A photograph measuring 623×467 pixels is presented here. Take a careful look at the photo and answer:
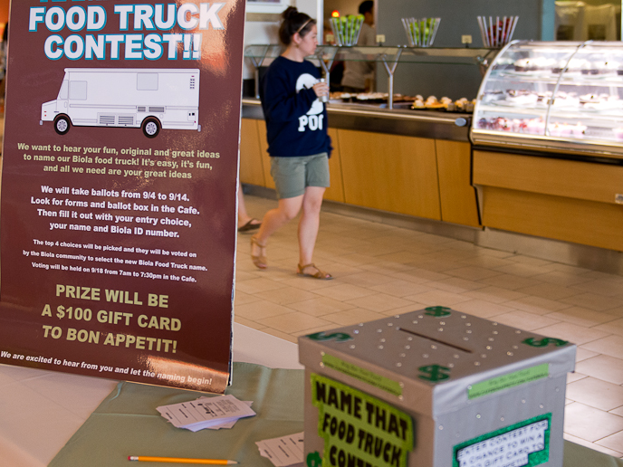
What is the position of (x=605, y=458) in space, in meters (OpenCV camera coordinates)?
(0.54, 0.41, 1.56)

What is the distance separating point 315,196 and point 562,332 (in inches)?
66.1

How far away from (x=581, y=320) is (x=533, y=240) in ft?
4.67

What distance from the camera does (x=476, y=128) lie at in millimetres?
5895

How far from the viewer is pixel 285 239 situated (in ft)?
21.3

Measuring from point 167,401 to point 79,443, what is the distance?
0.27 m

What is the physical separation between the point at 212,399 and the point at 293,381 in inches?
8.8

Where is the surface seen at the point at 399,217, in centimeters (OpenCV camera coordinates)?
(73, -13, 686)

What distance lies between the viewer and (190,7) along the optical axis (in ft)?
6.20

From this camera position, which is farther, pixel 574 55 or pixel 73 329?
pixel 574 55

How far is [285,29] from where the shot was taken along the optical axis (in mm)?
4820

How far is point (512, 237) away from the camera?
5.98 meters

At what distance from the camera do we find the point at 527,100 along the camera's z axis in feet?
19.0

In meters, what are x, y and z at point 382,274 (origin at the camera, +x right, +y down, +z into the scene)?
(0.46, 0.27, 5.41)

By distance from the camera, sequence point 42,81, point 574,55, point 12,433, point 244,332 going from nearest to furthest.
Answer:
point 12,433 → point 42,81 → point 244,332 → point 574,55

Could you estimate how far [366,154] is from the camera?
6880 mm

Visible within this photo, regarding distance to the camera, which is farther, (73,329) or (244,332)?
(244,332)

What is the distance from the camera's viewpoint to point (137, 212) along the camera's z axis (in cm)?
195

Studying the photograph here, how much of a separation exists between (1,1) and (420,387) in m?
16.1

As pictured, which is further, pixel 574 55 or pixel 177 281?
pixel 574 55

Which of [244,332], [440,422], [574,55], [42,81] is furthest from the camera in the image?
[574,55]

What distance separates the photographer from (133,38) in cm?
195

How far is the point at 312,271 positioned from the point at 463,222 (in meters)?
1.51
